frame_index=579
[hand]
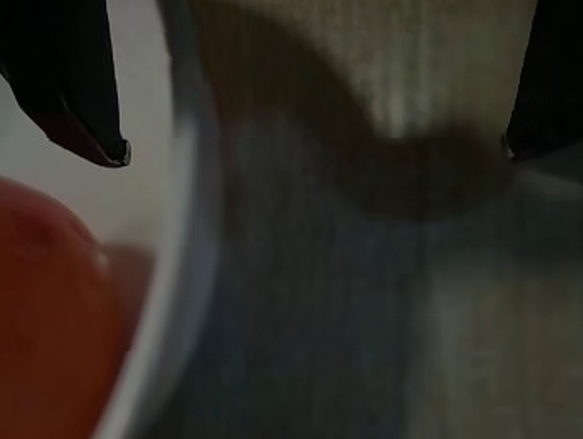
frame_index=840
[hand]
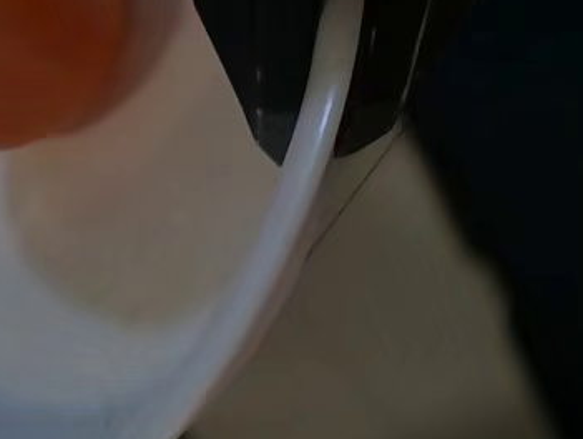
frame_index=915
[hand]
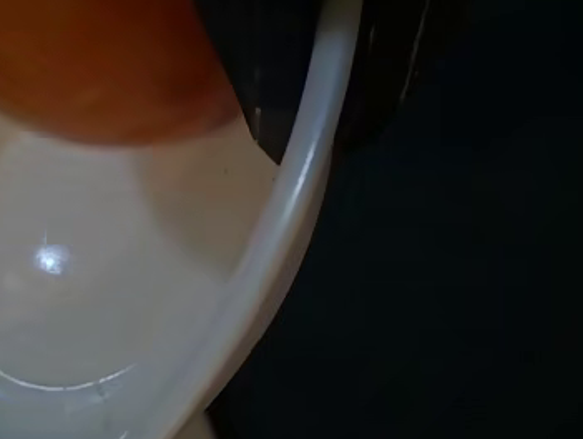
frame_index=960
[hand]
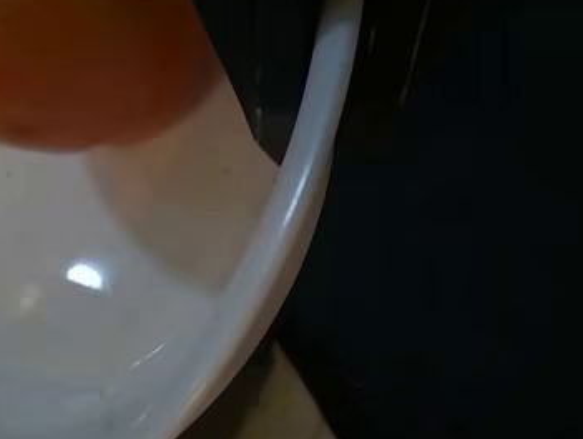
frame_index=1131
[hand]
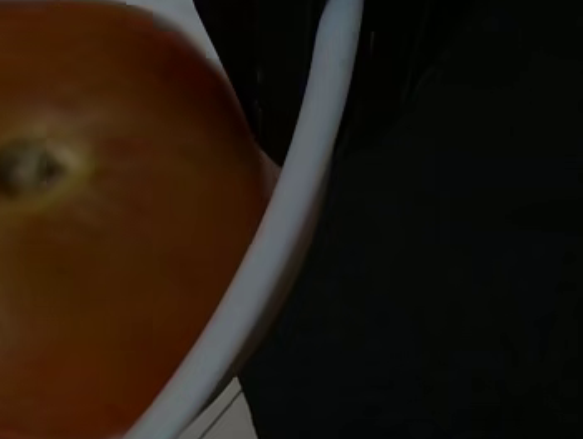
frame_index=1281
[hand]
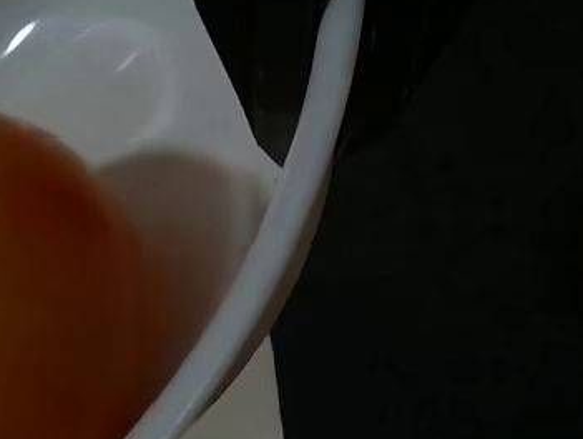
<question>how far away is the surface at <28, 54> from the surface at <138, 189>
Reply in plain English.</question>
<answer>~5.4 cm</answer>
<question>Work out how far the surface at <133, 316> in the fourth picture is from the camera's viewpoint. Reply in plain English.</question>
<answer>14.1 cm from the camera.</answer>
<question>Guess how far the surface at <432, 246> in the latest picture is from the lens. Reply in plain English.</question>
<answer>Depth: 43.8 cm.</answer>
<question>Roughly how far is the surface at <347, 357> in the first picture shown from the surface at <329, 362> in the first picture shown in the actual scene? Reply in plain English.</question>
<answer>The distance is about 0.3 cm.</answer>
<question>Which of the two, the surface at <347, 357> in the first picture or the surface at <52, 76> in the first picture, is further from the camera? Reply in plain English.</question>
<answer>My answer is the surface at <347, 357> in the first picture.</answer>
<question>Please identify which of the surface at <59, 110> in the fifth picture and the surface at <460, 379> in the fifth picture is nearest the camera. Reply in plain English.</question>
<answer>Going with the surface at <59, 110> in the fifth picture.</answer>
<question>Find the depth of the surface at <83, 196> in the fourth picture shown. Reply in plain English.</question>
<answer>Around 16.0 cm.</answer>
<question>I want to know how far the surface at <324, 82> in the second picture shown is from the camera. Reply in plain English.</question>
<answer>Maybe 7.1 cm.</answer>
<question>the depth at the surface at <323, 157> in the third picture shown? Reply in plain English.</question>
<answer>Looks like 7.0 cm.</answer>
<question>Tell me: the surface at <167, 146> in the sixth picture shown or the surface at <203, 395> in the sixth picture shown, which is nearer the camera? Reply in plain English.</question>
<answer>The nearer one is the surface at <203, 395> in the sixth picture shown.</answer>
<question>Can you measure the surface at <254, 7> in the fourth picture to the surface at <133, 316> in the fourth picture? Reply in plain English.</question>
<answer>They're about 8.9 cm apart.</answer>
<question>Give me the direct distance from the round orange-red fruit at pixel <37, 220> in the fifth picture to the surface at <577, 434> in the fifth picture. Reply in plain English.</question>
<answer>32.6 cm</answer>
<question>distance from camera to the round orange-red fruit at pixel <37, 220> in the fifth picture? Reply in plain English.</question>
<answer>Maybe 10.2 cm.</answer>
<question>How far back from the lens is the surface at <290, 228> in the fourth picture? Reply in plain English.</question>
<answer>Approximately 6.9 cm.</answer>
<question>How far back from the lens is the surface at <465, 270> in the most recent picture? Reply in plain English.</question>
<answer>Roughly 42.8 cm.</answer>
